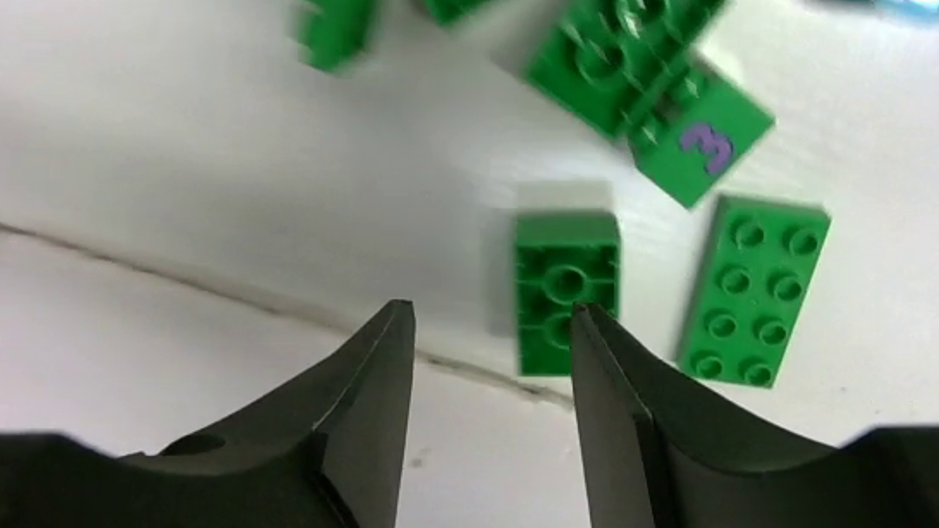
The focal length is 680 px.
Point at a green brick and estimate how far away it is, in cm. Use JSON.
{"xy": [564, 250], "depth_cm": 19.9}
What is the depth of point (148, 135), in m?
0.213
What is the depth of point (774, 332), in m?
0.214
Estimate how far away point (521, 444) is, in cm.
24.4
